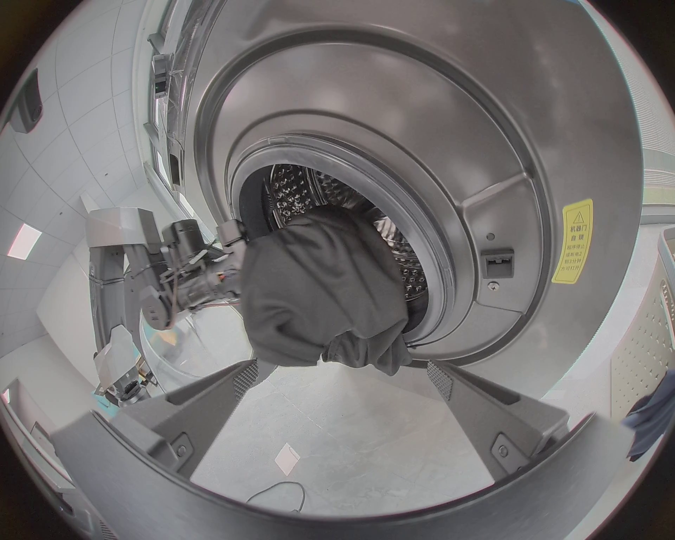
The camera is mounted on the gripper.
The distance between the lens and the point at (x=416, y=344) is 229 mm.
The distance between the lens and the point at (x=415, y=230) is 113 mm.
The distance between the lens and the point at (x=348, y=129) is 91 mm.
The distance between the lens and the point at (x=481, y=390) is 52 mm.
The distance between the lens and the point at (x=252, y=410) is 661 mm.
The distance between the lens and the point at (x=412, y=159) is 86 mm.
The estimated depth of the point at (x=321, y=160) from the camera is 110 mm.
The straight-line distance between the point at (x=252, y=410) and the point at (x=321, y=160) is 984 mm.
